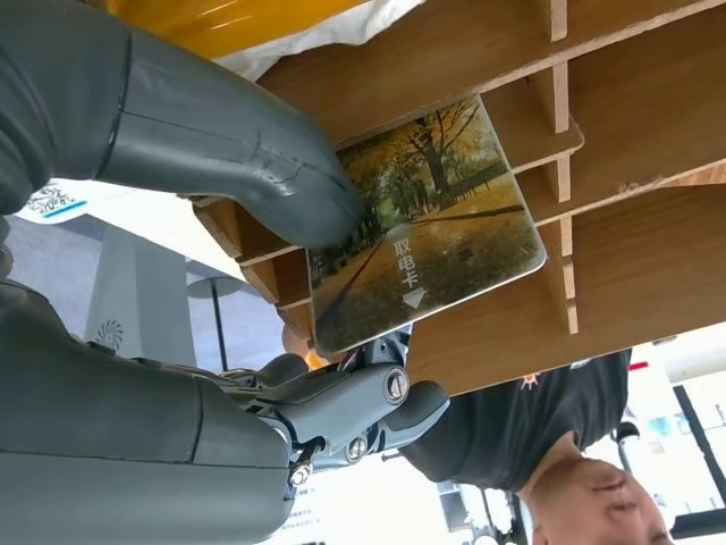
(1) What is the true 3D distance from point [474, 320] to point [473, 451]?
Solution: I get 0.500 metres.
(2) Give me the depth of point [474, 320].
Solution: About 0.233 metres from the camera.
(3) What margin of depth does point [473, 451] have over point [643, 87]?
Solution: The gap is 0.519 metres.
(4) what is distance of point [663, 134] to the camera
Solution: That's 0.145 metres.
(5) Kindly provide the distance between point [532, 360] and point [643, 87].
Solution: Close to 0.117 metres.
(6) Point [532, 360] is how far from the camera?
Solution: 0.219 metres.
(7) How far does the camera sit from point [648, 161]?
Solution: About 0.144 metres from the camera.
